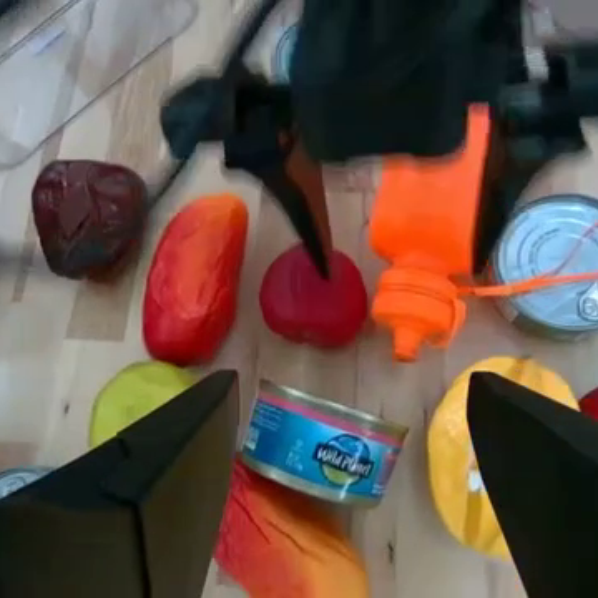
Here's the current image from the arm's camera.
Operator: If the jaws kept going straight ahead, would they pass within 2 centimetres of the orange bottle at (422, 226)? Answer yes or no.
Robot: no
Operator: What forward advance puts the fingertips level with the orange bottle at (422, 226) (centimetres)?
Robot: 20.4 centimetres
